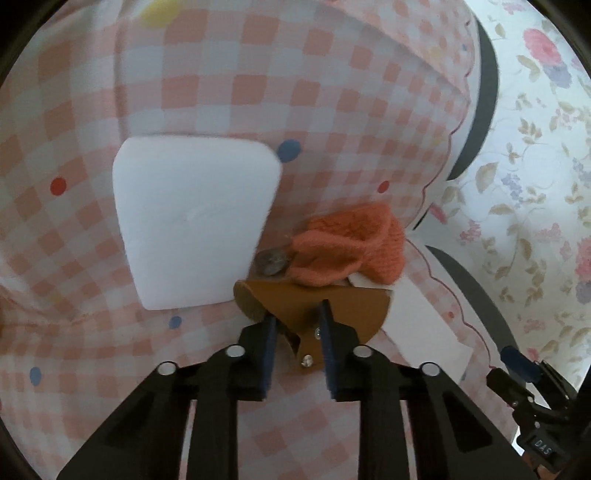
estimated depth of the spot at pixel (283,134) (meters)	0.108
the spot at pixel (263,134) depth (from camera) (meters)	0.103
range to the spot at pixel (334,156) (meters)	0.139
